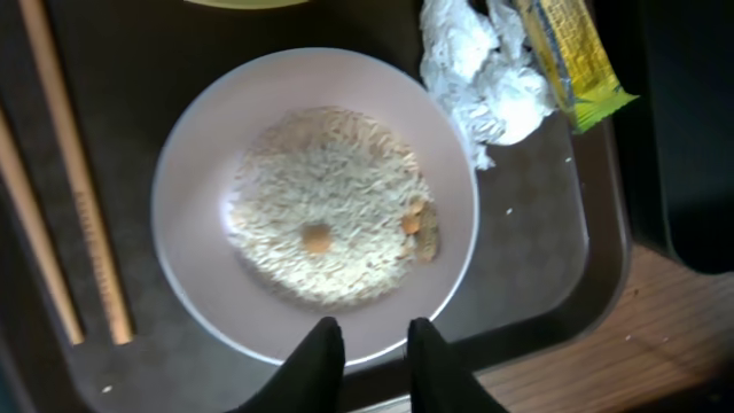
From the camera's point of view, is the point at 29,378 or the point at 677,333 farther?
the point at 677,333

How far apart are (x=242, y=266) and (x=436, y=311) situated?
89 millimetres

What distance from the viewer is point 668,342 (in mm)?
217

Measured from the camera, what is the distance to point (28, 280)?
16.7cm

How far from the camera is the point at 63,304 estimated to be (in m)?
0.170

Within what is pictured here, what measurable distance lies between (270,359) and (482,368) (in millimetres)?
112

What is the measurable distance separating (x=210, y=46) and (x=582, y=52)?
6.20 inches

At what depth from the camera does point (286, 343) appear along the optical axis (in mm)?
151

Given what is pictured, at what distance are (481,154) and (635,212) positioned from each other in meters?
0.081

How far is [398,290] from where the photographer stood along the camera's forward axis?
16.6cm

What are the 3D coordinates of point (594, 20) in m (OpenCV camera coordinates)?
(0.106, -0.089, 0.175)

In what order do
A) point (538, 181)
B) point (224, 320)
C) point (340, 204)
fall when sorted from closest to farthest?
point (224, 320) → point (340, 204) → point (538, 181)

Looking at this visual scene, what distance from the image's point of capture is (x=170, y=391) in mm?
182

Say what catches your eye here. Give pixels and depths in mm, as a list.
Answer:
- crumpled napkin [482, 69]: 164 mm
- green-yellow sachet [569, 57]: 148 mm
- rice scraps [327, 207]: 166 mm
- white bowl [188, 172]: 139 mm

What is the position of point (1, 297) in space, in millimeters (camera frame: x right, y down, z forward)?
(-162, 40, 163)

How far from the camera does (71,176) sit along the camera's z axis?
0.536ft

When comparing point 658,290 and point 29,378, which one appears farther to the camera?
point 658,290

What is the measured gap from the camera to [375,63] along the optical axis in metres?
0.135
